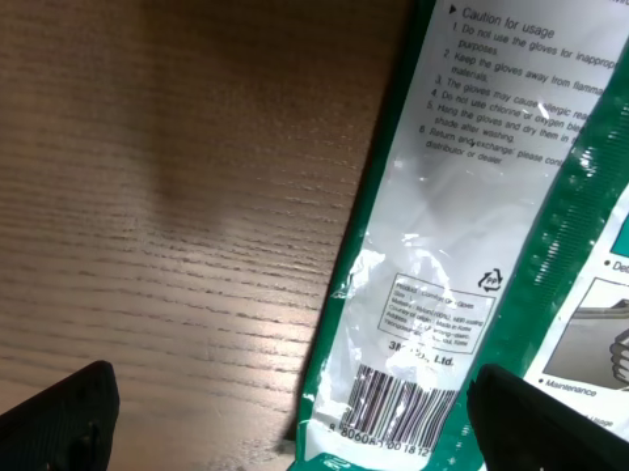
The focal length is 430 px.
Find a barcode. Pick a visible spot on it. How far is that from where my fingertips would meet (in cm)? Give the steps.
Where the fingertips would meet: pixel (286, 386), depth: about 9.5 cm
Barcode: pixel (397, 412), depth: about 15.2 cm
Ahead = object depth - fingertip depth = 15.2 - 9.5 = 5.7 cm
Right of the fingertips: about 3.9 cm
Down from the fingertips: about 3.0 cm
Distance = sqrt(ahead^2 + right^2 + down^2) = sqrt(5.7^2 + 3.9^2 + 3.0^2) = 7.5 cm
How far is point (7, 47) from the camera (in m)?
0.120
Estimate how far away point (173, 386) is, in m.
0.160
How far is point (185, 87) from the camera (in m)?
0.124
